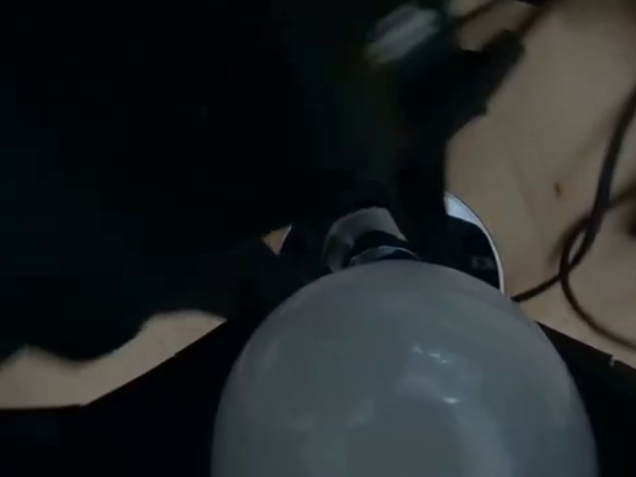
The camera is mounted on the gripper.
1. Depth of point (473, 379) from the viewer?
About 5.8 centimetres.
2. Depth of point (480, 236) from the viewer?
About 18.5 centimetres.
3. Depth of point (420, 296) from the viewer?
About 6.4 centimetres.
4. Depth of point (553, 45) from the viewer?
About 18.3 centimetres.
